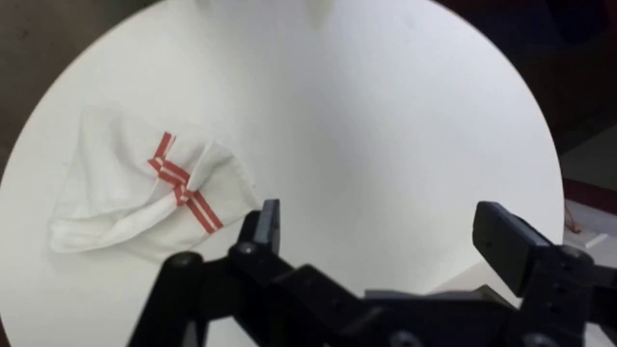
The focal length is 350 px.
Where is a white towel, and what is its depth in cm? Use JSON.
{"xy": [157, 184], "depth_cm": 45.3}
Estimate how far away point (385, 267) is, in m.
0.57
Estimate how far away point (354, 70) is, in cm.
49.3
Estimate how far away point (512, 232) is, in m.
0.13
